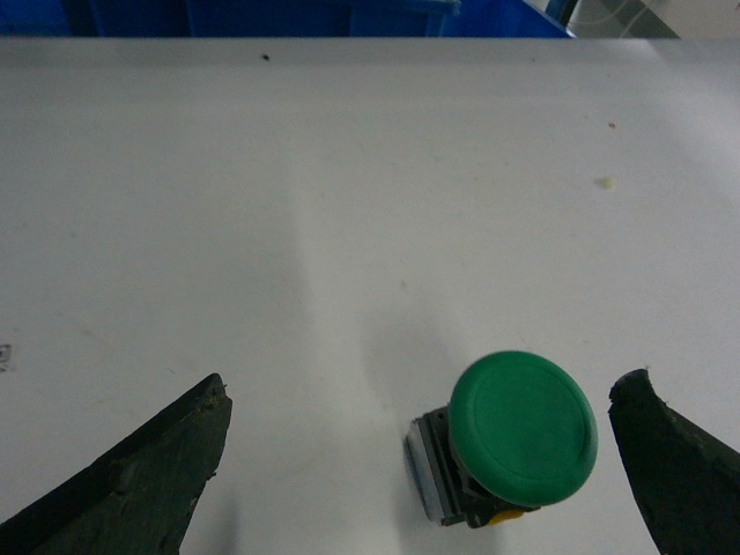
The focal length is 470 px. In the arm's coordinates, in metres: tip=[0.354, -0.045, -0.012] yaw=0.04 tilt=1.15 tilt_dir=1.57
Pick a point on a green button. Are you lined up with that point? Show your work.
Green button: pixel (523, 424)
Going straight down, the gripper lands at: (378, 486)
Gap right in the image ≈ 0.029 m
Gap up in the image ≈ -0.001 m
Image right, in the arm's axes = (cos(yaw), sin(yaw)) = (cos(0.04), sin(0.04)) = (0.999, 0.040)
Image up, in the arm's axes = (-sin(yaw), cos(yaw)) = (-0.040, 0.999)
Move = gap right × image right + gap up × image up = 0.029 × (0.999, 0.040) + (-0.001) × (-0.040, 0.999) = (0.029, 0.000) m
Target = tip + move = (0.354, -0.045) + (0.029, 0.000) = (0.383, -0.045) m
Length of the move = √(0.029² + 0.000²) = 0.029 m
Lined up (within 0.02 m)? 0.029 ≥ 0.02, so no
